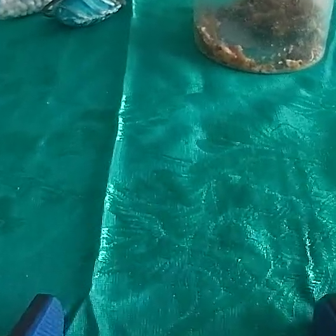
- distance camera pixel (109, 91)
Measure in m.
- Approximately 0.205 meters.
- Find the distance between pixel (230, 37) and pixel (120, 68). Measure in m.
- It comes to 0.064 meters.
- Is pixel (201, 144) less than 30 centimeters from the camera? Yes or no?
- yes
